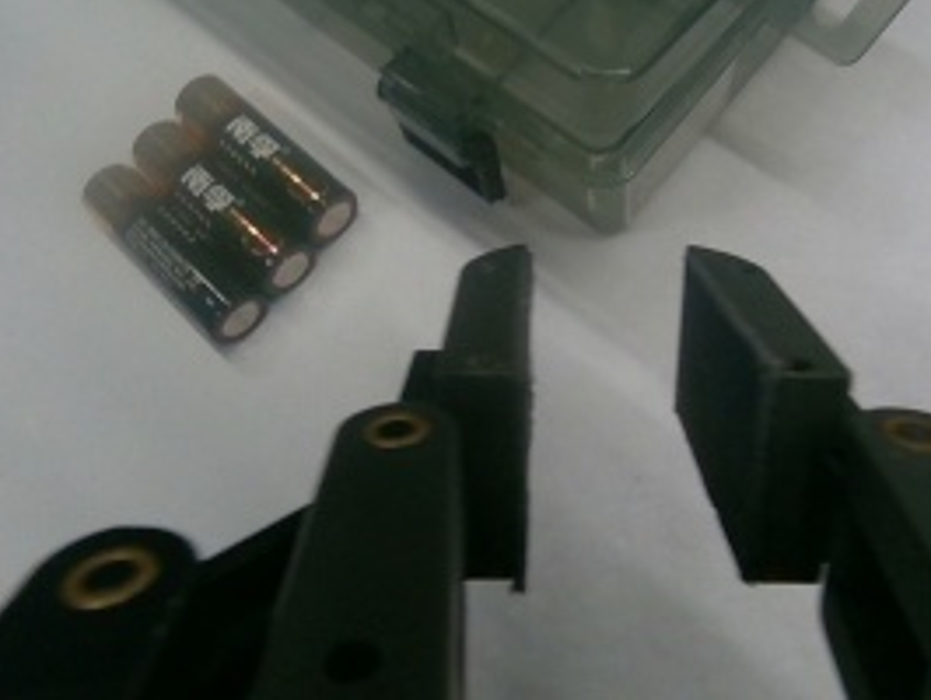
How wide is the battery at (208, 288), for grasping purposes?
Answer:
Probably around 1.2cm.
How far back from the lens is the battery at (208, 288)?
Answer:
15.8cm.
